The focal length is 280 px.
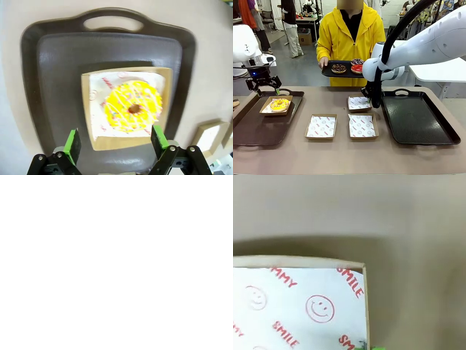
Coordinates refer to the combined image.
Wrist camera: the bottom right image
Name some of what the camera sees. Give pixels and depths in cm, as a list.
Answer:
- empty lined box (271, 329): 15.9 cm

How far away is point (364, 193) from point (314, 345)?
0.297 ft

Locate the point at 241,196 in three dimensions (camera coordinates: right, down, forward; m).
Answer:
(-0.069, -0.043, 0.165)

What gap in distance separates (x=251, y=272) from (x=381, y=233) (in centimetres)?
7.7

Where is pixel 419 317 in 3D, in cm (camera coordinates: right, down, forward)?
(4.2, 3.2, 16.0)

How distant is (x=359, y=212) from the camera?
15.4 centimetres

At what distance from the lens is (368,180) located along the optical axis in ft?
0.49

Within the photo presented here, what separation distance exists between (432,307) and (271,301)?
0.09 m

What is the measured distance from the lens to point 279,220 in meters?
0.16

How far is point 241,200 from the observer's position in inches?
6.52

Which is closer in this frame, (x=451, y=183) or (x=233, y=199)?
(x=451, y=183)

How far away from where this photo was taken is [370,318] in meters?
0.17

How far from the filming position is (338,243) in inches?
6.30

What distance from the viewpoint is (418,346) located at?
164mm

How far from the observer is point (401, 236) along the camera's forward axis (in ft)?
0.50

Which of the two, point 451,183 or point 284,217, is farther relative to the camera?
point 284,217

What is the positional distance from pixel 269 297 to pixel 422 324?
92 millimetres

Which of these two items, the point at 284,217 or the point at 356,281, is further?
the point at 284,217
